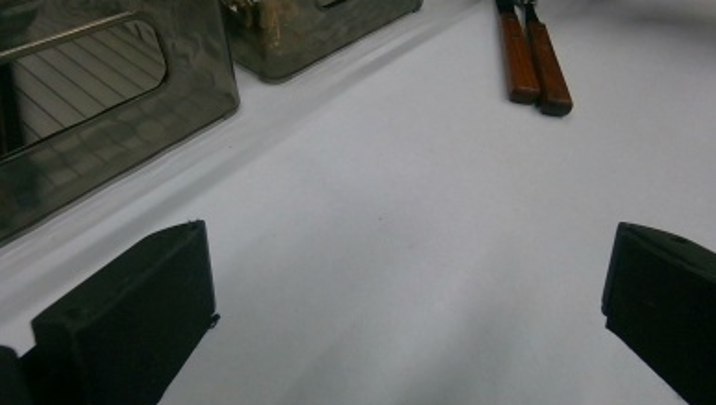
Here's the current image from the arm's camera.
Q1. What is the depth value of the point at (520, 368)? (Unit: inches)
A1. about 5.1 in

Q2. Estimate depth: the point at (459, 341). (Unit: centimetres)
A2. about 13.6 cm

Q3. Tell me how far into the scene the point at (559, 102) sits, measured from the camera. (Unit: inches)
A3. about 8.4 in

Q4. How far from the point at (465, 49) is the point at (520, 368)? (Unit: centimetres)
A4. about 20.7 cm

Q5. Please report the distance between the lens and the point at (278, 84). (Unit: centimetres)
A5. about 22.5 cm

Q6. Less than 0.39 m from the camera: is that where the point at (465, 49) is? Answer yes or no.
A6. yes

